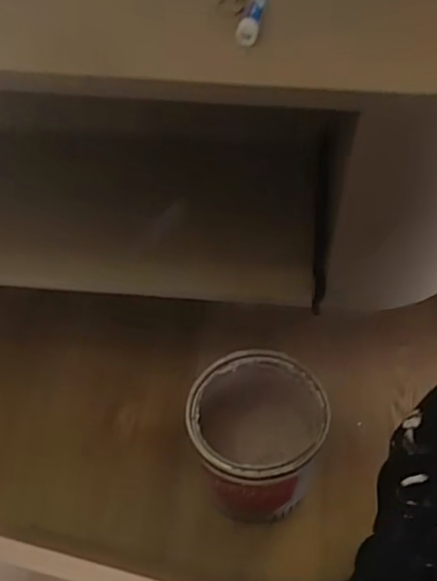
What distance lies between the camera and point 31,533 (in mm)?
628

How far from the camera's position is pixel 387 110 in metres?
0.49

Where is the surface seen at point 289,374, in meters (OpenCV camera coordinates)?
(0.089, 0.106, 0.696)

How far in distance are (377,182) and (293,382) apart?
26.7 cm

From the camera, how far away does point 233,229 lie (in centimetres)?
74.4

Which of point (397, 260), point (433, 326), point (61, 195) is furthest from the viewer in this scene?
point (433, 326)

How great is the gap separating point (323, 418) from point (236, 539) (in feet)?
0.93

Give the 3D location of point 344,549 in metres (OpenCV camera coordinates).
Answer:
(0.182, 0.375, 0.765)

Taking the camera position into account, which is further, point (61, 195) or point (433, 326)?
point (433, 326)

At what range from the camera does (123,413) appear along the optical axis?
0.86m

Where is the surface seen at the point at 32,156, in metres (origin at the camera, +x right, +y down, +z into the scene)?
(-0.234, -0.164, 0.770)

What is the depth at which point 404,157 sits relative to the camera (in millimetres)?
545

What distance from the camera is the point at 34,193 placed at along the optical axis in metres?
0.79

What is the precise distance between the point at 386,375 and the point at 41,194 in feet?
1.83

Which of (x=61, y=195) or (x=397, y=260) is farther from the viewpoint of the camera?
(x=61, y=195)

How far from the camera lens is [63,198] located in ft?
2.59

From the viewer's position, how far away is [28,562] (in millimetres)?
489

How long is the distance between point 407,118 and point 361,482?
0.53 m

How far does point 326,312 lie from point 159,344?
0.26m

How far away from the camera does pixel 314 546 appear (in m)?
0.77

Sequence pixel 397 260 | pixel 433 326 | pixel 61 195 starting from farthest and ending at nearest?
pixel 433 326
pixel 61 195
pixel 397 260

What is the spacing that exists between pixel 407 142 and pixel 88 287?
1.432 feet
